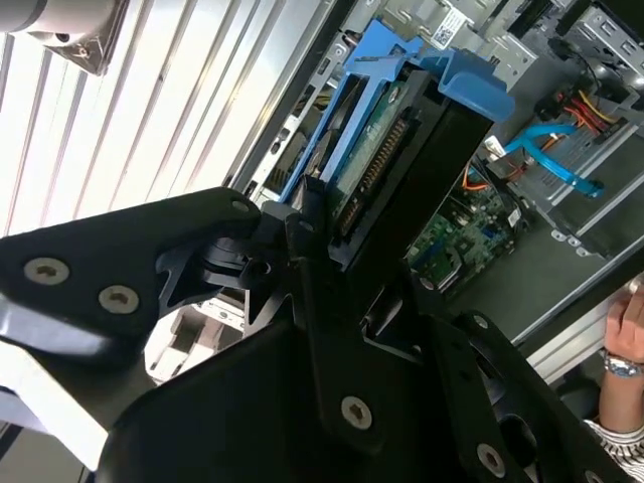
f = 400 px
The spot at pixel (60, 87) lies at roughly 47 cm from the camera.
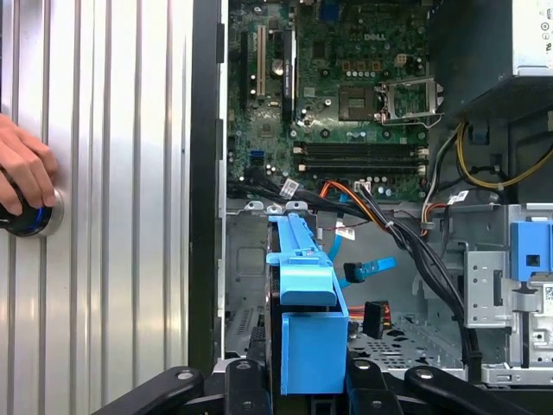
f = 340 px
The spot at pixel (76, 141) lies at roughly 44 cm from the camera.
